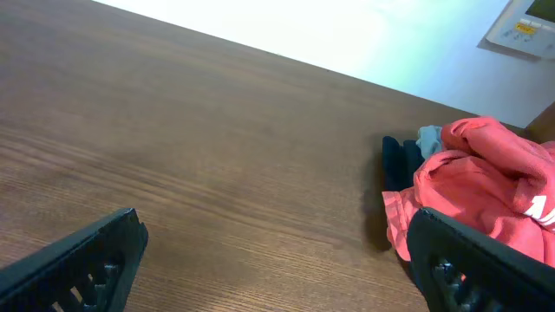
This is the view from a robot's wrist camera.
3D distance between the T-shirt seen at x=486, y=185 and the point at x=486, y=177 (m) ... 0.008
distance from camera to the T-shirt seen at x=486, y=185 (m) ... 0.257
the white wall panel seen at x=525, y=27 z distance from camera (m) ... 0.498
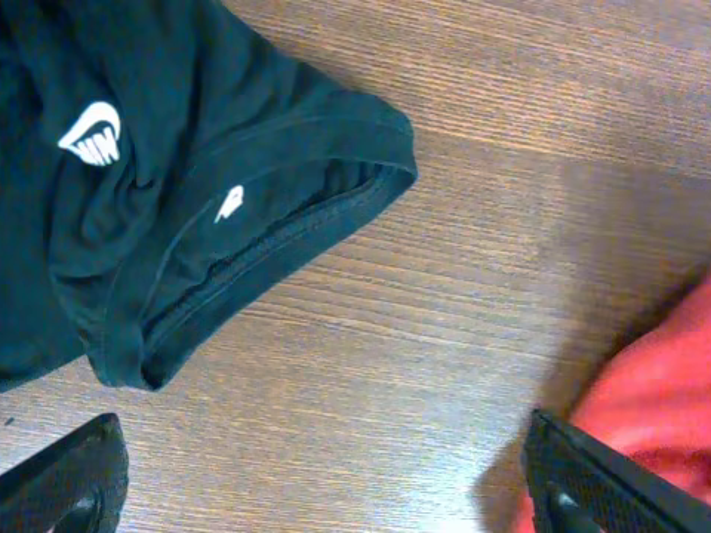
3D distance between the black garment seen at x=33, y=222 and the point at x=356, y=246 (m) ... 0.151
distance from camera to the black garment seen at x=33, y=222 (m) ... 0.211
the point at x=516, y=239 z distance from camera (m) ... 0.247
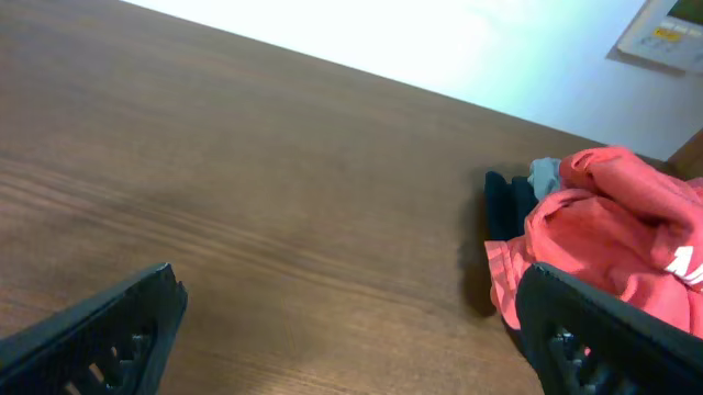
3D distance between the pale wall panel seen at x=662, y=31 and the point at x=159, y=30 (m) ... 0.727
distance from camera to the point at x=133, y=100 (m) ... 0.395
the pale wall panel seen at x=662, y=31 z distance from camera (m) ... 0.496
